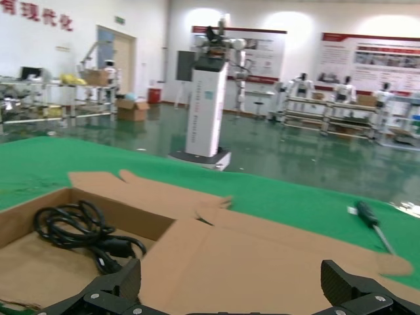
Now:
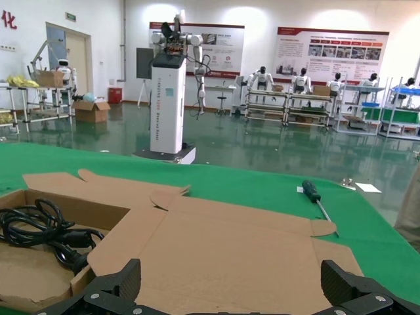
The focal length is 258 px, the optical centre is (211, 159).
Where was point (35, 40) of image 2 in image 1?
[86, 41]
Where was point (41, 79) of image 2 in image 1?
[88, 78]
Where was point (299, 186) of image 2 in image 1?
[350, 206]
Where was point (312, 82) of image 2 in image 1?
[357, 91]
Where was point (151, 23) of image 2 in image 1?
[194, 27]
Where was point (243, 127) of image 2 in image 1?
[279, 134]
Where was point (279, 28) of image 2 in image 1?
[324, 34]
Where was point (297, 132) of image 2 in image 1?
[336, 143]
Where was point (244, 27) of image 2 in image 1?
[287, 32]
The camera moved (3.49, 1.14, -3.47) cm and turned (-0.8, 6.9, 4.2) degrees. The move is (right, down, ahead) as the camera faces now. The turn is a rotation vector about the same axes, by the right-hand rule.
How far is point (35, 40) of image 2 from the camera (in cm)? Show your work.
Match in image 1: (86, 41)
Lens distortion: small
Without the rotation = (86, 41) rotated by (0.8, -6.9, -4.2) degrees = (35, 39)
Parallax in y = 39 - 40 = -1 px, too small to triangulate
Estimated depth: about 487.8 cm
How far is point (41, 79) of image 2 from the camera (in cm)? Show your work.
Match in image 1: (88, 78)
Lens distortion: small
Without the rotation = (88, 78) rotated by (0.8, -6.9, -4.2) degrees = (40, 79)
Parallax in x = 40 - 41 = -1 px, too small to triangulate
Estimated depth: about 448.8 cm
